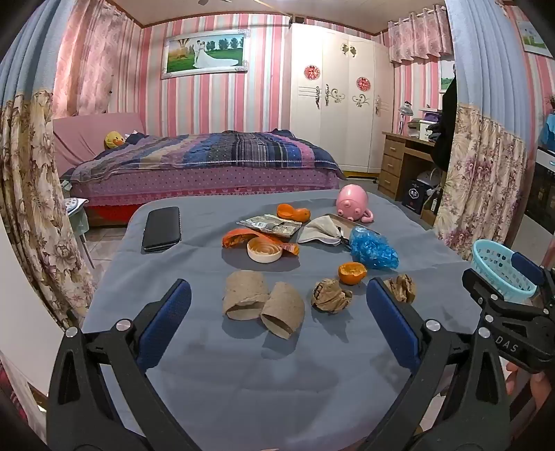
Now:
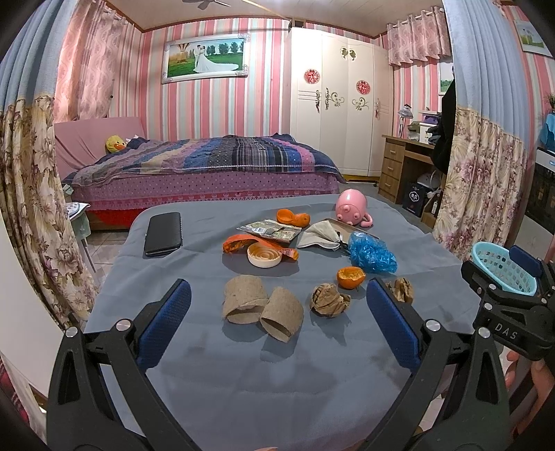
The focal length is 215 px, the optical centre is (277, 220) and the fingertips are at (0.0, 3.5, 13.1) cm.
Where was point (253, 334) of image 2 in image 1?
[253, 330]
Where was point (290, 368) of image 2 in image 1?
[292, 365]
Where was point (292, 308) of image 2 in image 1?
[293, 304]
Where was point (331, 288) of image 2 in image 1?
[333, 284]
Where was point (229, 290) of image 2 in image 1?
[229, 286]
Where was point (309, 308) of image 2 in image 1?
[310, 304]
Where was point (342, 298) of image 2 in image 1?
[343, 294]
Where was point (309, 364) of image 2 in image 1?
[311, 362]
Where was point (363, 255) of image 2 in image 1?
[364, 251]
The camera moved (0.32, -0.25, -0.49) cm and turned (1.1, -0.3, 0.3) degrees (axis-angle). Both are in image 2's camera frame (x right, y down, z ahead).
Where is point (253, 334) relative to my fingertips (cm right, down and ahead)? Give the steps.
In image 1: (253, 330)
Lens distortion: too large to triangulate
Depth ~ 23.3 cm
Right of the camera ~ -2.9 cm
Down from the camera ~ 13.8 cm
Offset = (right, down, depth) - fingertips = (-2.9, 13.8, 23.3) - (0.0, 3.5, 13.1) = (-2.9, 10.3, 10.2) cm
Would the fingertips close on that exact spot? no
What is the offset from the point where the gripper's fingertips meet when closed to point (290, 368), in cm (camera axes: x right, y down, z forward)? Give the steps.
In image 1: (292, 365)
Lens distortion: too large to triangulate
Depth ~ 19.1 cm
Right of the camera ~ 1.5 cm
Down from the camera ~ 15.9 cm
Offset = (right, down, depth) - fingertips = (1.5, 15.9, 19.1) - (0.0, 3.5, 13.1) = (1.5, 12.4, 6.0) cm
Would the fingertips close on that exact spot? no
